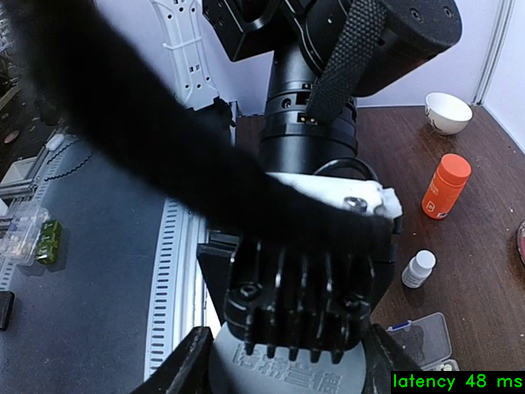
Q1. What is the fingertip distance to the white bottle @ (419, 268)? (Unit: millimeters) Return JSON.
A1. {"result_mm": 315}

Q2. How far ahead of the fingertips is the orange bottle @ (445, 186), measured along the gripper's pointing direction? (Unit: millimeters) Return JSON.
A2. {"result_mm": 308}

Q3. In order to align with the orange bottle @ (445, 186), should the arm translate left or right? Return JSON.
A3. {"result": "right"}

